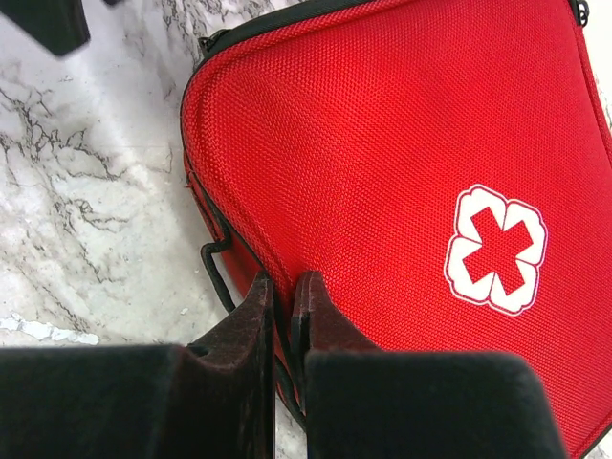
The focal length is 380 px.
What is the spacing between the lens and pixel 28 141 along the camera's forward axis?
18.9 centimetres

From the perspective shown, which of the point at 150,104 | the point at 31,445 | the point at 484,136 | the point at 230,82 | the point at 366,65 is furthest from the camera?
the point at 150,104

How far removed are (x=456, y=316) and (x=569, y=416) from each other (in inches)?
3.59

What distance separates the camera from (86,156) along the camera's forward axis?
0.649 ft

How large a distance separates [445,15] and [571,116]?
0.296 ft

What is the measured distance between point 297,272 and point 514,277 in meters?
0.111

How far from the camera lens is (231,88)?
12.9cm

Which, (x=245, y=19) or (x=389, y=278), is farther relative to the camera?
(x=245, y=19)

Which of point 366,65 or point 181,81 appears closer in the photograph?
point 366,65

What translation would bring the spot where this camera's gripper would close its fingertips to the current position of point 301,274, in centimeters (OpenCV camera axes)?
(0.5, -0.2, -1.3)

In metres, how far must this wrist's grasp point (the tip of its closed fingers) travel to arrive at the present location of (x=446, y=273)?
0.070

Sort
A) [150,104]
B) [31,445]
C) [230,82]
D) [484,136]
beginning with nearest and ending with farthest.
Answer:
[31,445] < [230,82] < [484,136] < [150,104]

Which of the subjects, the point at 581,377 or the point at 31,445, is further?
the point at 581,377

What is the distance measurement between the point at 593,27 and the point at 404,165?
0.334 metres

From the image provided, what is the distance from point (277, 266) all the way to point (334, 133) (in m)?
0.055

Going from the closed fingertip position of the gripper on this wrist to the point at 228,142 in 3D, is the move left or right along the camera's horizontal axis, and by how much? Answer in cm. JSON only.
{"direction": "left", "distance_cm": 2.0}

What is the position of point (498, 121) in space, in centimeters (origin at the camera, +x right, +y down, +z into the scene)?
(9.1, -5.2, 17.8)

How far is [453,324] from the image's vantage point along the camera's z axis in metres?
0.168

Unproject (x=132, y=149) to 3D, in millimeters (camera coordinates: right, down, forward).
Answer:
(-97, -45, 206)

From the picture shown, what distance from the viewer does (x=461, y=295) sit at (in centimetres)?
16.9

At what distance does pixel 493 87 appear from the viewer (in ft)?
0.581

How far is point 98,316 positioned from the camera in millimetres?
199

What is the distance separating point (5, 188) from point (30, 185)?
0.011 meters

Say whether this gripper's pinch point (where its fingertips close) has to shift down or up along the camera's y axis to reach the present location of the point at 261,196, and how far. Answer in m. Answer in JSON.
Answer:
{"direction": "up", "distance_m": 0.030}

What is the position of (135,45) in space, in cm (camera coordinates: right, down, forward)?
(-9.6, -10.3, 20.7)

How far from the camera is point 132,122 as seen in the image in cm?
20.6

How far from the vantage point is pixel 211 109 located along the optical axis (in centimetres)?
12.6
